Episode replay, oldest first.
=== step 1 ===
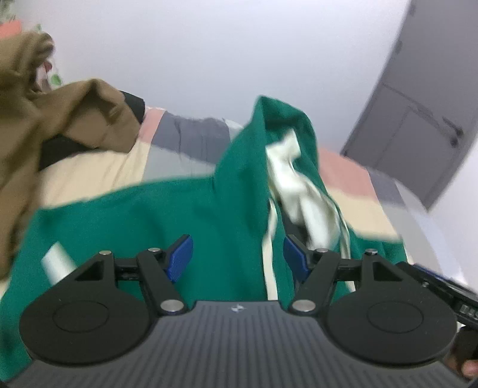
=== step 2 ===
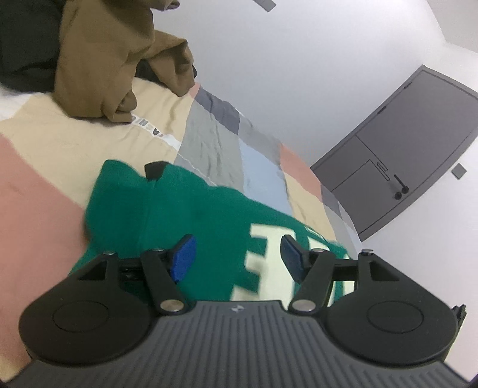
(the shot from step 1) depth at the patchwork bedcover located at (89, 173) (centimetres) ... 30.4
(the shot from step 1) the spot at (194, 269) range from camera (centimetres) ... 22.8
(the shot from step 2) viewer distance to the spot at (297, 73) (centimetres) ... 150.7
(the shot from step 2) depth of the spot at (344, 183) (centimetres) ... 171.7
